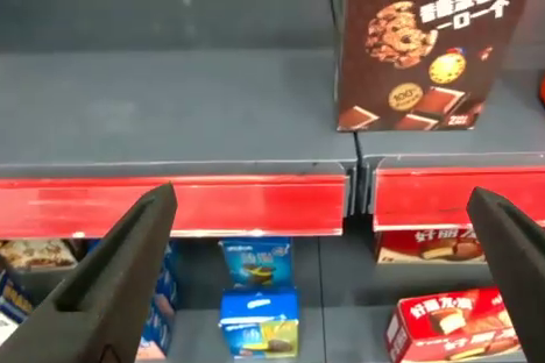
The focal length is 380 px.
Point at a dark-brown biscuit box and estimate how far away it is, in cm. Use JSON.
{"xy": [424, 47], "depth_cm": 19.5}
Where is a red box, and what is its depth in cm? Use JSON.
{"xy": [451, 326], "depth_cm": 46.0}
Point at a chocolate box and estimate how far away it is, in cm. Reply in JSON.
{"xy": [434, 244], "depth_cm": 59.1}
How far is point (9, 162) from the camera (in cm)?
22.6
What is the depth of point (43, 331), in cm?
7.2
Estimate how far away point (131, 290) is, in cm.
8.9
